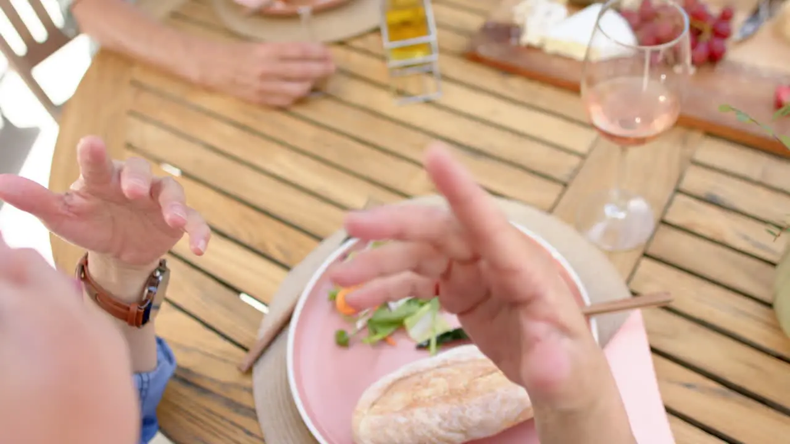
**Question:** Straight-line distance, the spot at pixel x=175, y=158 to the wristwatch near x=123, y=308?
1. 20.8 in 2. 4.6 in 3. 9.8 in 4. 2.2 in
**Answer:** 3. 9.8 in

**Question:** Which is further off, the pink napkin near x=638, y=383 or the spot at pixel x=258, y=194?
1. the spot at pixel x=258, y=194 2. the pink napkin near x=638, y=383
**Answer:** 1. the spot at pixel x=258, y=194

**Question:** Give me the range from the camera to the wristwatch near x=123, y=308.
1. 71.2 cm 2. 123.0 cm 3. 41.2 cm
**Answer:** 1. 71.2 cm

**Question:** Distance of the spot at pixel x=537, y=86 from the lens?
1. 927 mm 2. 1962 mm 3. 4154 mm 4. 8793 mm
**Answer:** 1. 927 mm

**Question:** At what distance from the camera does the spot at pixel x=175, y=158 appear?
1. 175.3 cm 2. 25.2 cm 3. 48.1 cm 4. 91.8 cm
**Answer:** 4. 91.8 cm

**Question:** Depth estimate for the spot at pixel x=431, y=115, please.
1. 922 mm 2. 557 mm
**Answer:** 1. 922 mm

